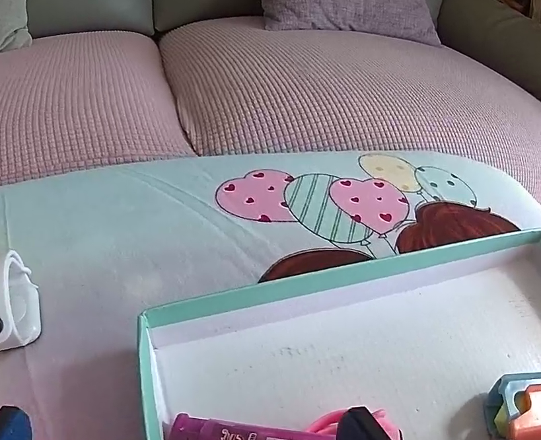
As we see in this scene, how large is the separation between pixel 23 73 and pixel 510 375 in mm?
624

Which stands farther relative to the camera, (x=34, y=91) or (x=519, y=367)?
(x=34, y=91)

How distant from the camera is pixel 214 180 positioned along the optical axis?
0.973 feet

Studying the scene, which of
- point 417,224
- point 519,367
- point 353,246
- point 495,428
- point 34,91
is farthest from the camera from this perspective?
point 34,91

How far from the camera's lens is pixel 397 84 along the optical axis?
0.517 meters

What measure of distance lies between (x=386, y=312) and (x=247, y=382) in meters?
0.089

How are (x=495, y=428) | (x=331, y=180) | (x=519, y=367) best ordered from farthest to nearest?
(x=331, y=180) > (x=519, y=367) > (x=495, y=428)

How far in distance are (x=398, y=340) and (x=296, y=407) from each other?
2.75 inches

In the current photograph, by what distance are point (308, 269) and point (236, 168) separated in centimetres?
11.2

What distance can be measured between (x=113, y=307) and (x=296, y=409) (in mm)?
110

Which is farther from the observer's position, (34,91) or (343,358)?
(34,91)

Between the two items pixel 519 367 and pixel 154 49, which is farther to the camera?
pixel 154 49

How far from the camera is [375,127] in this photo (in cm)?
43.6

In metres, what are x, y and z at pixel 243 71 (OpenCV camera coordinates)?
(-0.027, -0.190, 0.496)

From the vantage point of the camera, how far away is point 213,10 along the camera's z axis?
30.06 inches

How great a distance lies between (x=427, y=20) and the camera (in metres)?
0.775

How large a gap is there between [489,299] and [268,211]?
160 mm

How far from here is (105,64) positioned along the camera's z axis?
0.517 meters

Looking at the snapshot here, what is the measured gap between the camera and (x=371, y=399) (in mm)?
178

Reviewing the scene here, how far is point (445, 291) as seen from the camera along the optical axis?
0.771 ft

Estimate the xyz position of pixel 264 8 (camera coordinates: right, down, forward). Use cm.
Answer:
(0.9, -39.4, 68.3)

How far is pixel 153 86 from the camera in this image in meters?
0.499

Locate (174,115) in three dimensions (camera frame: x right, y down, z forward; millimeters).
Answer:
(-108, -126, 461)
